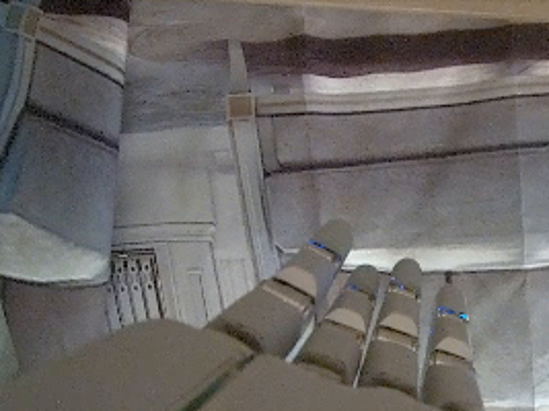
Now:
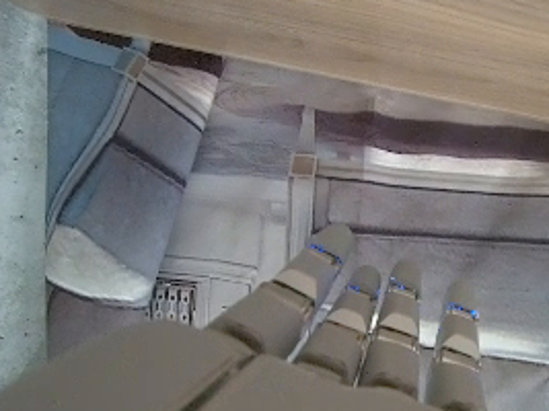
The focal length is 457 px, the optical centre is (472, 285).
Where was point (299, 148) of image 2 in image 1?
[232, 89]
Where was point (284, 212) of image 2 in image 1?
[231, 160]
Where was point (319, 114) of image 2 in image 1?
[247, 46]
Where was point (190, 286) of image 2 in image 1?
[148, 254]
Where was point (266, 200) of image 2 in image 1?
[208, 150]
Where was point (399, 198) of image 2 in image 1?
[349, 126]
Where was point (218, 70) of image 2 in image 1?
[125, 13]
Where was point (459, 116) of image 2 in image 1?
[397, 26]
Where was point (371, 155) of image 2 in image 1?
[311, 83]
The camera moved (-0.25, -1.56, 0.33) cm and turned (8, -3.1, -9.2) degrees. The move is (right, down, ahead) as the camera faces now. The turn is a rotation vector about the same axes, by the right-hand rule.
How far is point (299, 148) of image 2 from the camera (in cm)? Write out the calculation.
Same point in image 1: (232, 89)
Lens distortion: small, but non-square pixels can throw off triangulation
Estimated depth: about 51.5 cm
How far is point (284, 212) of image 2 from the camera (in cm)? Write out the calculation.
Same point in image 1: (231, 160)
Lens distortion: small, but non-square pixels can throw off triangulation
Estimated depth: about 51.6 cm
